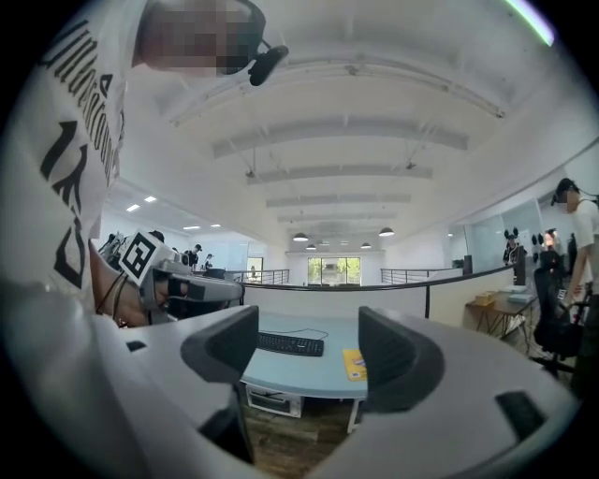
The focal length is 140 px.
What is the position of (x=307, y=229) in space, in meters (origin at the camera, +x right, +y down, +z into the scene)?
(0.158, -0.395, 7.253)

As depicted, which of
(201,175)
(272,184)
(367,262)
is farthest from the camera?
(367,262)

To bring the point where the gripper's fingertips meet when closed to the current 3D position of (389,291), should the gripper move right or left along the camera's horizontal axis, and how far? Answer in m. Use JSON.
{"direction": "right", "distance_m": 0.780}

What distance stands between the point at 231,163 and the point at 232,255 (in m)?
4.087

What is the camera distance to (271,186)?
14.442 ft

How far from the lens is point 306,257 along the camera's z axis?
711.0 centimetres

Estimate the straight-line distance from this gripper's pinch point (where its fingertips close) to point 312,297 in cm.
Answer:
122.0

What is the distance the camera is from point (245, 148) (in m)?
2.535

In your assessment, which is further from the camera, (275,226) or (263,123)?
(275,226)

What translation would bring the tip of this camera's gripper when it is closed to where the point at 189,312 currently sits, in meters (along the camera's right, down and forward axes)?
(-0.183, 0.072, 0.072)

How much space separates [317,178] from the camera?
402.7 cm

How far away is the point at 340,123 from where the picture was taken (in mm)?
2196

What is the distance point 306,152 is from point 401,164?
8.410 feet

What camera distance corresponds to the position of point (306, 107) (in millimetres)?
1909

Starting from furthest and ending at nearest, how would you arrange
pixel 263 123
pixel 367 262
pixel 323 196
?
1. pixel 367 262
2. pixel 323 196
3. pixel 263 123

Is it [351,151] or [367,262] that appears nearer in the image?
[351,151]

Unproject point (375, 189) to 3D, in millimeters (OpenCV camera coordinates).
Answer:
(2439, -1640, 4395)

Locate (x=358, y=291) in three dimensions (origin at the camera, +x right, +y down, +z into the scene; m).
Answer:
(0.486, 0.484, 1.168)

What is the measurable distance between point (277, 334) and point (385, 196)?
214.43 inches

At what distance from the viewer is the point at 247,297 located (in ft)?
4.286

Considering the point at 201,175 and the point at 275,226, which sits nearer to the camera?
the point at 201,175

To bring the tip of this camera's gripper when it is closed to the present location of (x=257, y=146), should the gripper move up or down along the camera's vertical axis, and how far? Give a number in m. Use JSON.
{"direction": "up", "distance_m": 1.912}

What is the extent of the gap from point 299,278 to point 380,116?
22.046 feet

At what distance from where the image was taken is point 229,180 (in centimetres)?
360.0

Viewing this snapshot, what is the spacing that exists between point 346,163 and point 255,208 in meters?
3.374

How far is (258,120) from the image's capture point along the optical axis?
83.36 inches

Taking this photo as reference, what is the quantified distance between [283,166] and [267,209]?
240.7 centimetres
